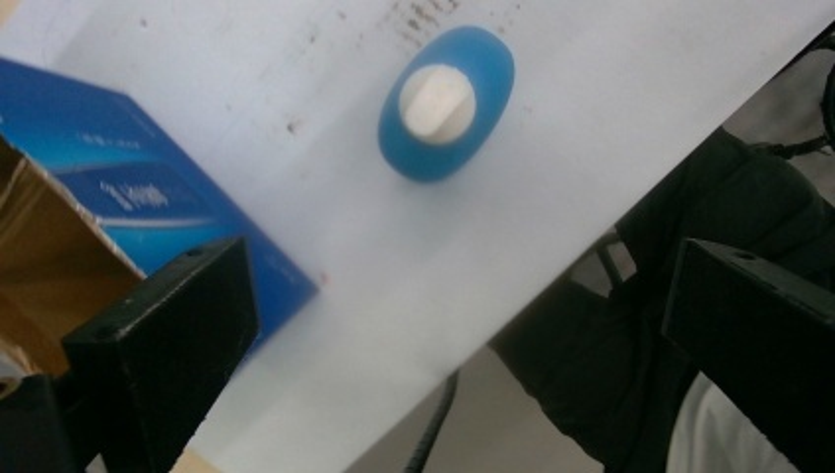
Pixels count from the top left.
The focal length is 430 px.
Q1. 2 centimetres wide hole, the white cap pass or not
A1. No

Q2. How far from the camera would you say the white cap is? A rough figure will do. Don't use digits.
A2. Seventeen centimetres

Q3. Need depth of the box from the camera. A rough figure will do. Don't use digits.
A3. Twenty-four centimetres

